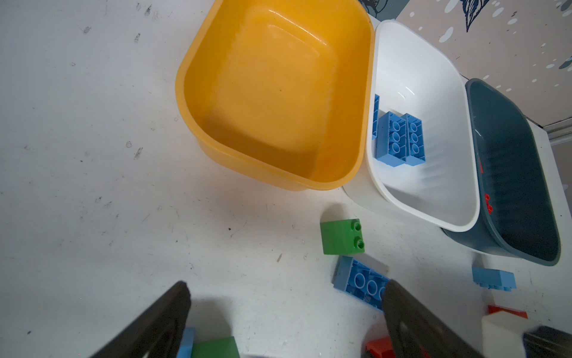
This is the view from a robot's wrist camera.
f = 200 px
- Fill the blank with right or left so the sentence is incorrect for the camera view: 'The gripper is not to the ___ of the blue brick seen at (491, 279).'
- left
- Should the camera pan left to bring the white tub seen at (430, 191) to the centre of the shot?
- no
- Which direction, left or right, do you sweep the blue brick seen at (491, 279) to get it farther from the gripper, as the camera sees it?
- right
